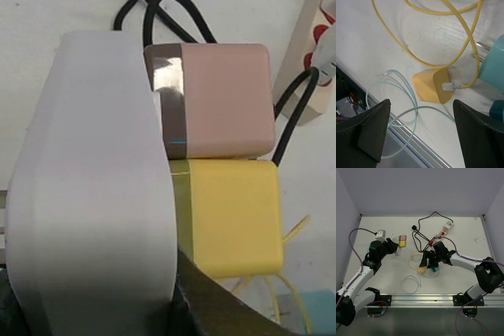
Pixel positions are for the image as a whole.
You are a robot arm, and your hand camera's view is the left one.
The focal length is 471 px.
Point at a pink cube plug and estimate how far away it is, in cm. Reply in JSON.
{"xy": [217, 102], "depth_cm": 15.9}
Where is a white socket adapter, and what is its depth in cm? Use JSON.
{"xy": [97, 229], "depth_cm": 8.1}
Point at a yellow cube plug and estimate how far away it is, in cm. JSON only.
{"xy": [228, 217], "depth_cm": 15.5}
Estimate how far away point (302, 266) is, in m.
0.406
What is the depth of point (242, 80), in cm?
16.1
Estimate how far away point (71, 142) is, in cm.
9.6
